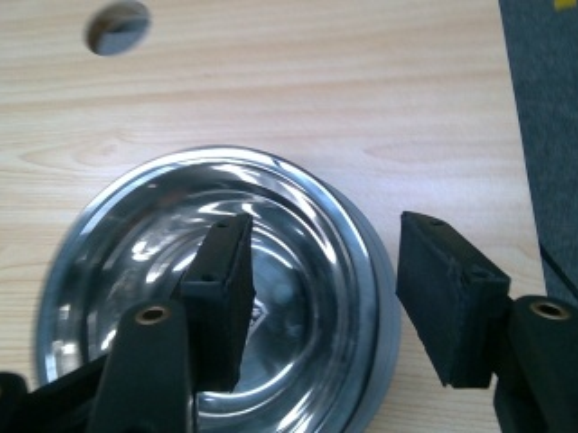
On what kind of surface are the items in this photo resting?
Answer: A light wood-grain tabletop
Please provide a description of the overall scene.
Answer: A shiny, round metal dish sits on a light wood-grain table, with the two dark jaws of a gripper in the foreground. The table has a round hole near its far edge, and a dark blue-grey floor is visible to the right.
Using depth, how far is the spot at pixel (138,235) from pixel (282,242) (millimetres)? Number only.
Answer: 64
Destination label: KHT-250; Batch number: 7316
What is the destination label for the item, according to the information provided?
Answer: The destination label is KHT-250.
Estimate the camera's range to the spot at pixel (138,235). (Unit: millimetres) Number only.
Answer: 173
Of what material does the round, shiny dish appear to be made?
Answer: Polished metal
